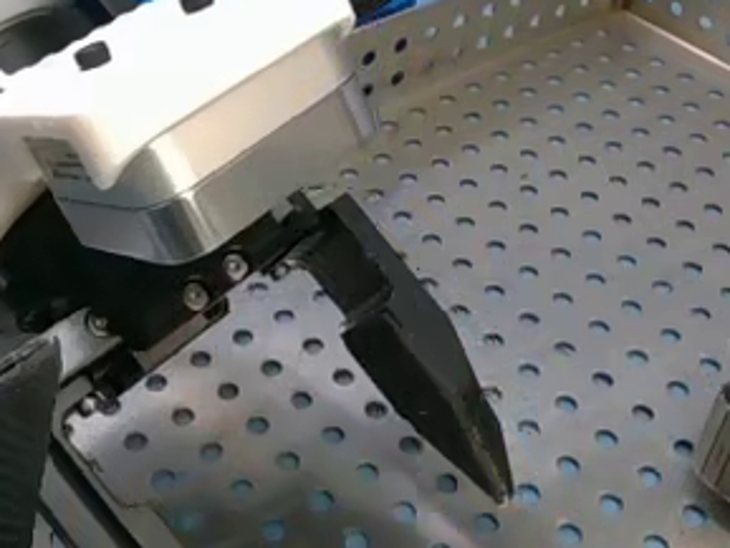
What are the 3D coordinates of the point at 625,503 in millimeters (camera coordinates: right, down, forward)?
(65, 58, 256)

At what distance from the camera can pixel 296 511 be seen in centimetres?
24.7

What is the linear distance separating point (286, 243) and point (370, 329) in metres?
0.029

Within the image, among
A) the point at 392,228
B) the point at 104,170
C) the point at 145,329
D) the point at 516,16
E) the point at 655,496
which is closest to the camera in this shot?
the point at 104,170

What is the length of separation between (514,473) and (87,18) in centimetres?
15.4

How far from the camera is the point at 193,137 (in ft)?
0.439

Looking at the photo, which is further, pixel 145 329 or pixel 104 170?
pixel 145 329

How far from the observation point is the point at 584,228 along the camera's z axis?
0.331m

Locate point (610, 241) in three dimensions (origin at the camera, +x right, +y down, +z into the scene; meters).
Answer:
(0.078, -0.010, 0.328)

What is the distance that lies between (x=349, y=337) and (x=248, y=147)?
93mm

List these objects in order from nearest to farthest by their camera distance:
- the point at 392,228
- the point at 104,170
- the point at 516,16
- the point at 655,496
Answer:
the point at 104,170 < the point at 655,496 < the point at 392,228 < the point at 516,16

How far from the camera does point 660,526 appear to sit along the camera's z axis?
0.252m

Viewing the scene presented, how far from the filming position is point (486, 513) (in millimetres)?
251

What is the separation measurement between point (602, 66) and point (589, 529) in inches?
8.44

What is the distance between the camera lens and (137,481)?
0.822 feet

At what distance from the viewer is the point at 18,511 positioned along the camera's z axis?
0.281ft

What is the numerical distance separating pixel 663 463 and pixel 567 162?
0.127 metres

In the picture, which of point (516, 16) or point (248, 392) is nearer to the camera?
point (248, 392)

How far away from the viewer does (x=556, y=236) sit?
328 millimetres

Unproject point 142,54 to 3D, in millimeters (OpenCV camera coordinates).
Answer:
(-32, -31, 140)

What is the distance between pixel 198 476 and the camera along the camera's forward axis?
252mm

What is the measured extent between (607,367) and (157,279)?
0.151 meters
